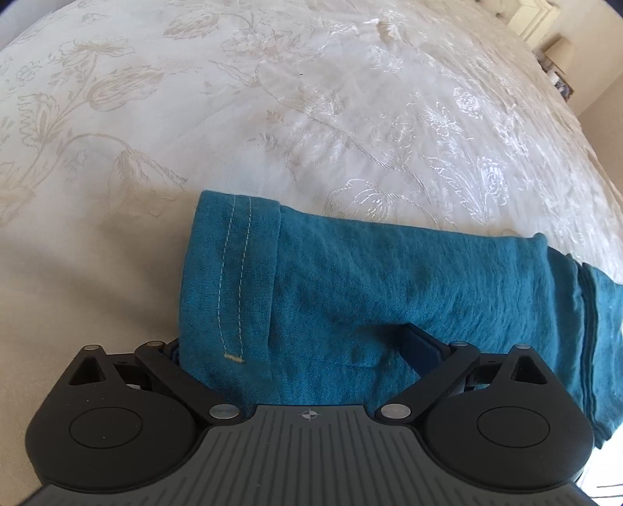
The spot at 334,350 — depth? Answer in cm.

12.0 centimeters.

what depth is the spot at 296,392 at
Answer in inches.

4.2 inches.

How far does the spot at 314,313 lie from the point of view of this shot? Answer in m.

0.115 meters.

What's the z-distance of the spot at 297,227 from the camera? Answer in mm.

124 millimeters.

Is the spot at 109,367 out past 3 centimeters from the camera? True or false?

True.

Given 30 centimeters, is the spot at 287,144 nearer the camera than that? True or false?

True.

